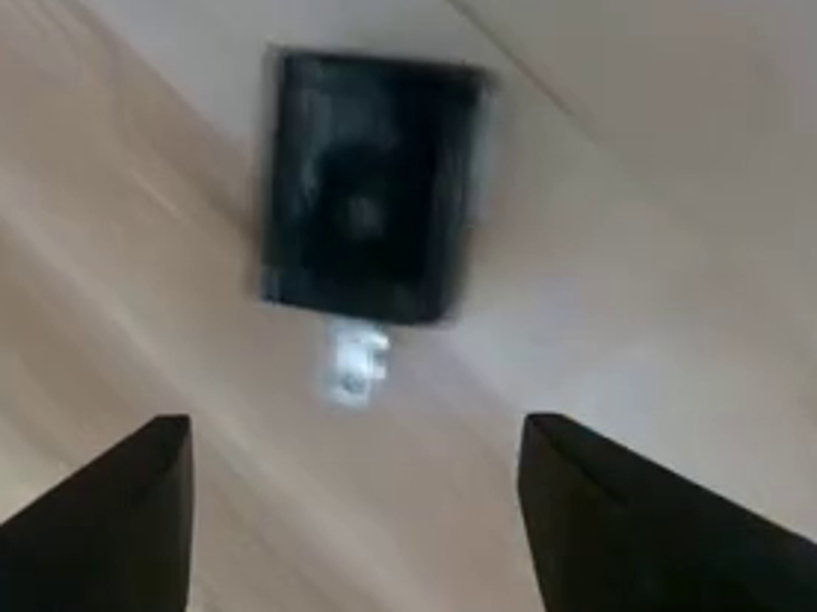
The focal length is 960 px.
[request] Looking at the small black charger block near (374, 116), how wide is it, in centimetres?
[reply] Roughly 2.9 cm.
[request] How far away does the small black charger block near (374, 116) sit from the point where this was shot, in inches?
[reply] Roughly 5.3 in.
